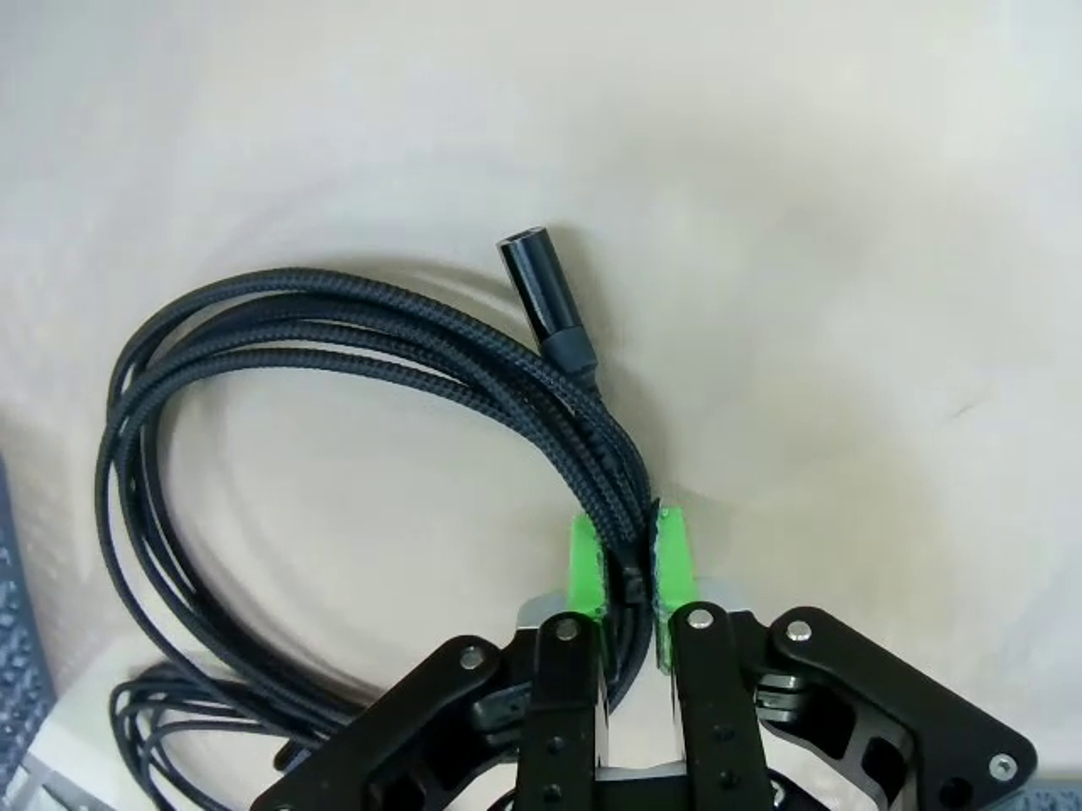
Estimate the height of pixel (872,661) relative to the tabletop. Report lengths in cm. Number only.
7.2
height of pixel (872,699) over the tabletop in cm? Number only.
8.0
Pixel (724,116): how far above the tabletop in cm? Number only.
0.0
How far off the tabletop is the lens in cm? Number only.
14.0
